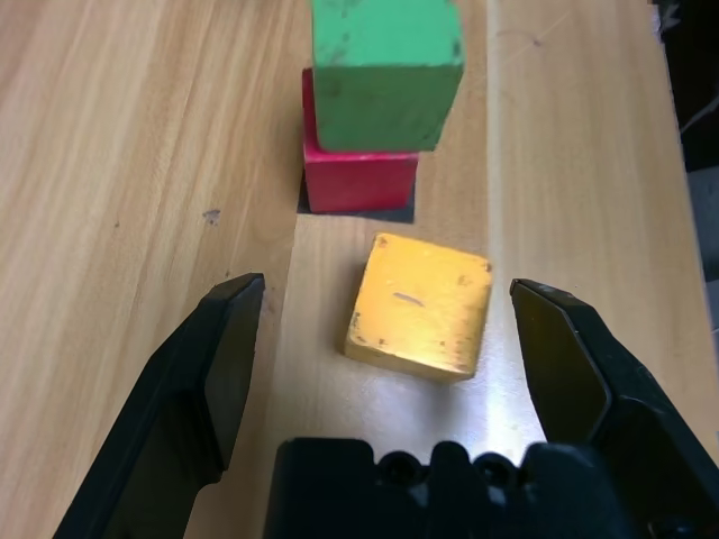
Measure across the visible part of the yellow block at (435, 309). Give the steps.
Physical size ≈ 3.9 cm
Edges: (358, 292), (484, 321)
Size in the image = √((484 - 358)² + (321 - 292)²) = 129 px
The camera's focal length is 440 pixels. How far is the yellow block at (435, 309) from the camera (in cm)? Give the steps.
Distance from the camera = focal length × physical size / size in the image = 440 × 3.9 / 129 = 13.3 cm
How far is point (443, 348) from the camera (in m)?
0.13
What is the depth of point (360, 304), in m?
0.13
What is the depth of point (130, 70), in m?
0.21
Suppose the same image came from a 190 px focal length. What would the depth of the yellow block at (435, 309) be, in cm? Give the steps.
Distance from the camera = focal length × physical size / size in the image = 190 × 3.9 / 129 = 5.7 cm
